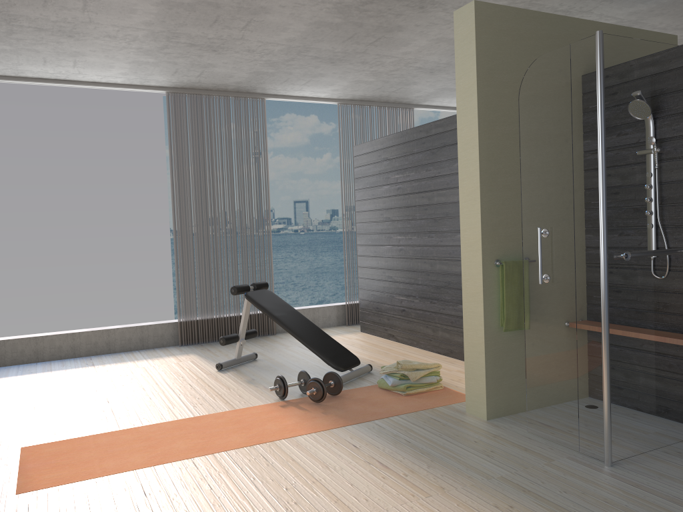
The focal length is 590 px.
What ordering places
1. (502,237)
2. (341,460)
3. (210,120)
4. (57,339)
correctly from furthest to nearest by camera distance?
(210,120)
(57,339)
(502,237)
(341,460)

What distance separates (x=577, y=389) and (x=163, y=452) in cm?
224

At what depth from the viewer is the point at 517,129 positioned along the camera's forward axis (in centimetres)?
366

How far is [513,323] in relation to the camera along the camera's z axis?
3.59m

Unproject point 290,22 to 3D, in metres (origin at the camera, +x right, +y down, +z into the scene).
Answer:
(-0.38, -1.76, 4.44)

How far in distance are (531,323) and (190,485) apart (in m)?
1.96

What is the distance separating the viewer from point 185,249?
6434 mm

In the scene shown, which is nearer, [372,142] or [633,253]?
[633,253]

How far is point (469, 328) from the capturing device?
369 centimetres

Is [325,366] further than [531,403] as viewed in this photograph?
Yes

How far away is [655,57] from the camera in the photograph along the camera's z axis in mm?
2935

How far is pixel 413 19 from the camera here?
4.49 meters

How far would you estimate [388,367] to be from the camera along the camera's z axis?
4394 mm

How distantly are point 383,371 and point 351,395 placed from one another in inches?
12.5

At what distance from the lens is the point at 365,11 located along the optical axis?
14.0ft

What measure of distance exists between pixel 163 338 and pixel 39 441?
9.35ft

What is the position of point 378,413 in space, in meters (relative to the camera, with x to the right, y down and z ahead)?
(0.24, 1.02, 3.81)

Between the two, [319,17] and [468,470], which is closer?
[468,470]

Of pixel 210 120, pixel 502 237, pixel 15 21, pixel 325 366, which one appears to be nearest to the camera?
pixel 502 237

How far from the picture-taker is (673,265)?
3.03 metres

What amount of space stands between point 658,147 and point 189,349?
15.8 feet

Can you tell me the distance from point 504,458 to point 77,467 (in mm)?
2227

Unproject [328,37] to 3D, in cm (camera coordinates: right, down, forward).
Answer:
(-11, -178, 483)
